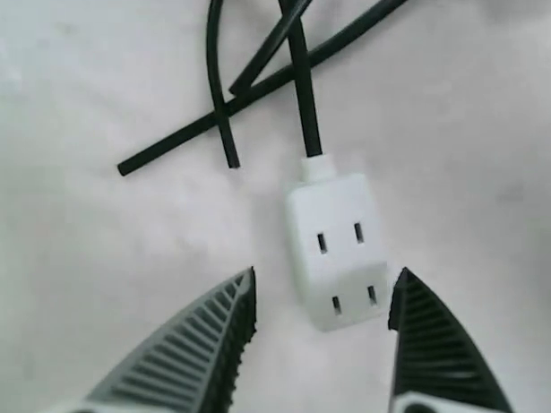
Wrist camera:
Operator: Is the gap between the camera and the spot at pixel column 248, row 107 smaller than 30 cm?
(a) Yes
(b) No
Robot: a
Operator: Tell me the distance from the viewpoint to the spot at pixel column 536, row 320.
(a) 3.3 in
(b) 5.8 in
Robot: b
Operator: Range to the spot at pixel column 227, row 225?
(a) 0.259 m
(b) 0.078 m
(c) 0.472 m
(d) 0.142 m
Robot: d
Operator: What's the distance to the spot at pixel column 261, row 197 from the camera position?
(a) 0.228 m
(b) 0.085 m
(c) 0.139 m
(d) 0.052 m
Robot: c
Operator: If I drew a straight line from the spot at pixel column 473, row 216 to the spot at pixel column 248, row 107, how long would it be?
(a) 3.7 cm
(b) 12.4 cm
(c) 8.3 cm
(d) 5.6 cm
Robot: c
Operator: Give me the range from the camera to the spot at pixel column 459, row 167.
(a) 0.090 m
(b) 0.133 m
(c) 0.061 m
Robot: b
